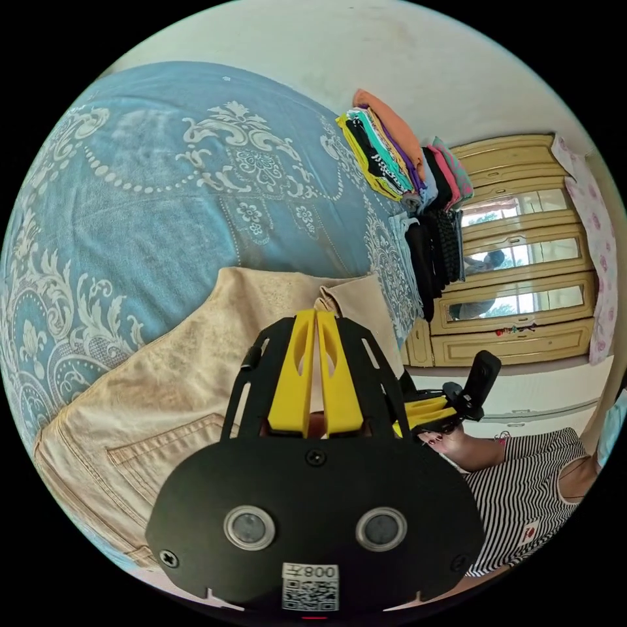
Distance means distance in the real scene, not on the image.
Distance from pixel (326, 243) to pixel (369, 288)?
16.6 centimeters
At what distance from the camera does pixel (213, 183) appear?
24.9 centimeters
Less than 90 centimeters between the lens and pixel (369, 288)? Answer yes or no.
Yes
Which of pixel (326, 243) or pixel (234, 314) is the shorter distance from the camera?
Pixel (234, 314)
